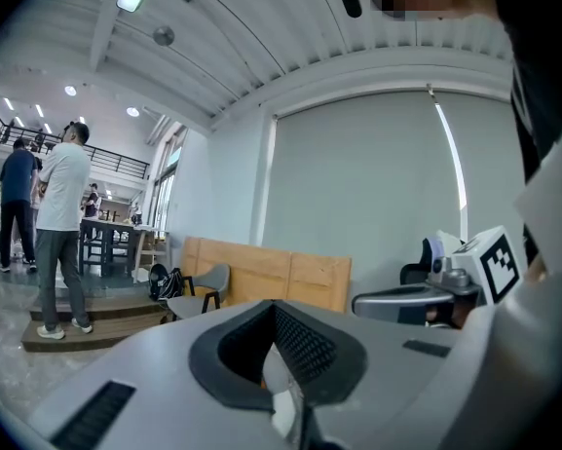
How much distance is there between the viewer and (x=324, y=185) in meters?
1.22

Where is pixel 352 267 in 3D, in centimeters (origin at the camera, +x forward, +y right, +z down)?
(103.5, 53.8, 31.8)

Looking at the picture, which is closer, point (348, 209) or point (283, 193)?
point (348, 209)

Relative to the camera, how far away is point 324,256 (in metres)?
0.94

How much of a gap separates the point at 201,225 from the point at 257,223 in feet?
2.93

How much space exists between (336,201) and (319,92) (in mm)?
1215

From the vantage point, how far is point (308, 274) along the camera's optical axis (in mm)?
970

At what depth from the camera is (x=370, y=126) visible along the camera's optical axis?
1.07 meters

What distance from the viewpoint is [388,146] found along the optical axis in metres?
0.99

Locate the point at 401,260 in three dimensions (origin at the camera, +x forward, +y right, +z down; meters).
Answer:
(0.870, 0.855, 0.248)

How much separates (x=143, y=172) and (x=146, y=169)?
0.18 metres

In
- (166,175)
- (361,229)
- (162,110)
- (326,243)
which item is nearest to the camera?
(361,229)

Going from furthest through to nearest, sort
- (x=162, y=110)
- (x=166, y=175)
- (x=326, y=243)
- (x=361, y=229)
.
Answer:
(x=166, y=175) → (x=162, y=110) → (x=326, y=243) → (x=361, y=229)

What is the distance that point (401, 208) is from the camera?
2.991ft

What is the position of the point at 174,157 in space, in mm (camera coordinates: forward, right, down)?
(4017, -3579, -2331)

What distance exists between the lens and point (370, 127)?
1.06 m

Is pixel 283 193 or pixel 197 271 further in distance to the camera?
pixel 197 271

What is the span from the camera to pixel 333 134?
4.035 ft

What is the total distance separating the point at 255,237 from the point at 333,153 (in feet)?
3.47

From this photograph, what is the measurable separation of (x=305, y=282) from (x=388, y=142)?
1.30 meters

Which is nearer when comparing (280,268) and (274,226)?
(280,268)

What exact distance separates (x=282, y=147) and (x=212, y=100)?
1349 mm

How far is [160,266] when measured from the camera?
1496mm
